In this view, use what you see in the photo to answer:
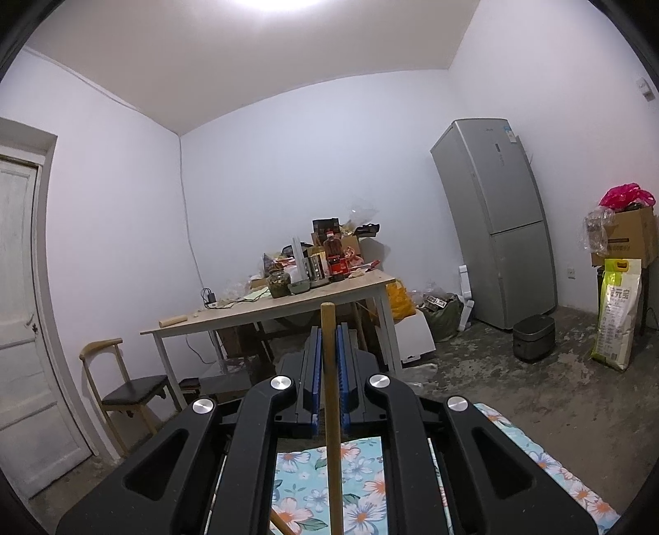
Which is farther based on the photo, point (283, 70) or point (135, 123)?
point (283, 70)

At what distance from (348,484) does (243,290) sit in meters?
1.60

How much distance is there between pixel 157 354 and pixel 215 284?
96.2 centimetres

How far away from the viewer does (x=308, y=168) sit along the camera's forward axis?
2177mm

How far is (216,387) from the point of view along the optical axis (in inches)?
44.82

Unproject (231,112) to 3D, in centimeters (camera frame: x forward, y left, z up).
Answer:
(227.6, 106.0, 178.0)

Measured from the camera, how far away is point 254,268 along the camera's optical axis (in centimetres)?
225.3

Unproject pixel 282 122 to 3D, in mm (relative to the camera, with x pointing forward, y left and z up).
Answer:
(2203, 442, 1498)

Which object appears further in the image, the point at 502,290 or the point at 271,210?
the point at 271,210

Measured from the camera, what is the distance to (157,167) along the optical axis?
1930 mm

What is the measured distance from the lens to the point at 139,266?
1.55 metres

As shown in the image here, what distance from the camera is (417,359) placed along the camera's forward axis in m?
1.57

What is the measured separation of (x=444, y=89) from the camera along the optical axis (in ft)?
6.55

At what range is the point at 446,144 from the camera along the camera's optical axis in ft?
5.53

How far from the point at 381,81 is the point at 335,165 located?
116.8cm

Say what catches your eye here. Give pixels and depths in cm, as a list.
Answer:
- upright chopstick (332, 395): 10.0 cm

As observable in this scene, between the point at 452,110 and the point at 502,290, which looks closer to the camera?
the point at 502,290

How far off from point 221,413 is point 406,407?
2.23 inches
